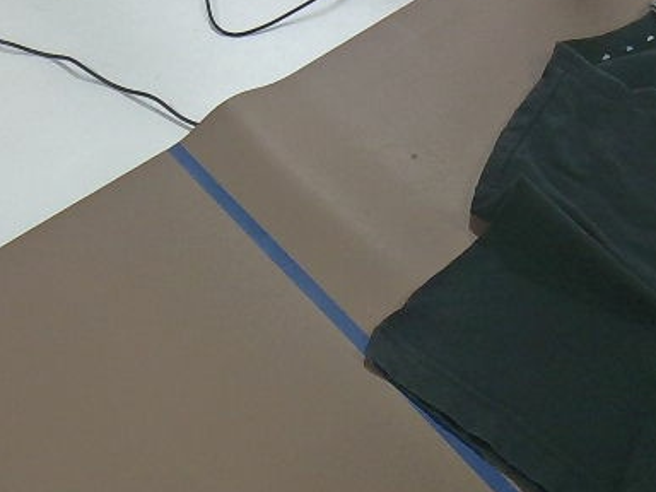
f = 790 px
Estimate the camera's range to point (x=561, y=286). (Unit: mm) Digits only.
478

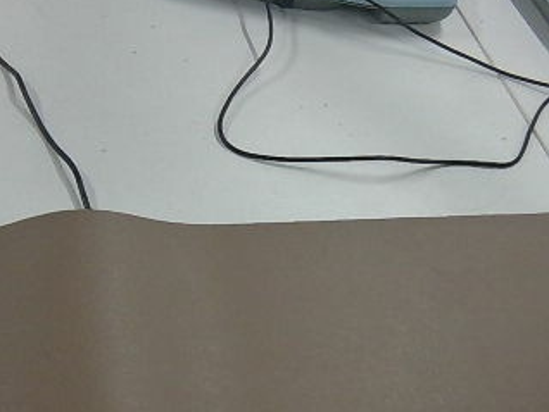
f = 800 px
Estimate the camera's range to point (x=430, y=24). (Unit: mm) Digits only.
723

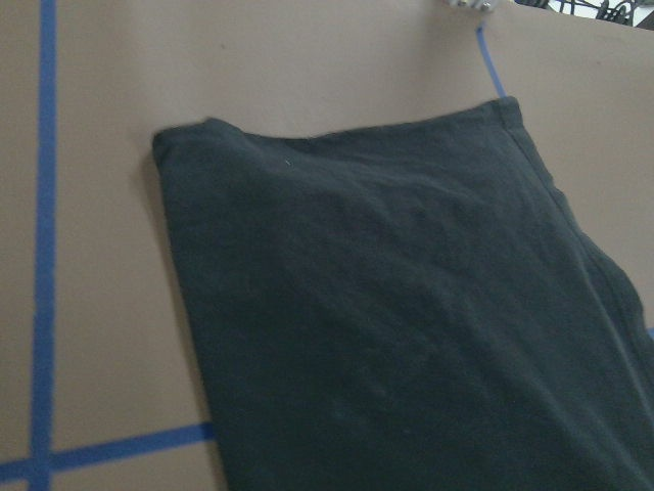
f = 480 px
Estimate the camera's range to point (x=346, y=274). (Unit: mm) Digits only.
307

